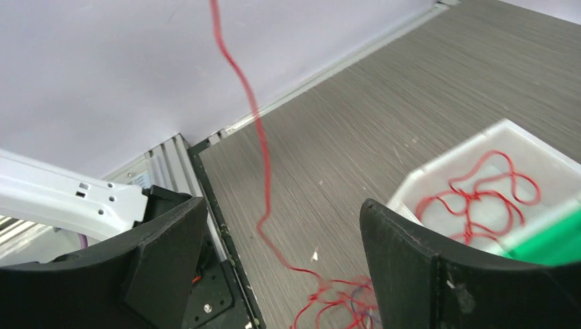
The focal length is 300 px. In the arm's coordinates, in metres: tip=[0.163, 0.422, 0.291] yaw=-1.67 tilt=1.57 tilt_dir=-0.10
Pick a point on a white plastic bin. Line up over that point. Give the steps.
White plastic bin: pixel (541, 162)
Going straight down, the gripper lands at: (349, 325)
Error right in the image ≈ 0.247 m
Error up in the image ≈ 0.137 m
Image right, in the arm's axes = (cos(yaw), sin(yaw)) = (cos(-1.67), sin(-1.67)) = (-0.099, -0.995)
Image up, in the arm's axes = (-sin(yaw), cos(yaw)) = (0.995, -0.099)
Move = error right * image right + error up * image up = 0.247 * (-0.099, -0.995) + 0.137 * (0.995, -0.099) = (0.112, -0.259) m
New position = tip + move = (0.163, 0.422) + (0.112, -0.259) = (0.275, 0.163) m
Length of the move = sqrt(0.112^2 + (-0.259)^2) = 0.282 m
Lined up to begin with (within 0.02 m)? 0.282 >= 0.02, so no
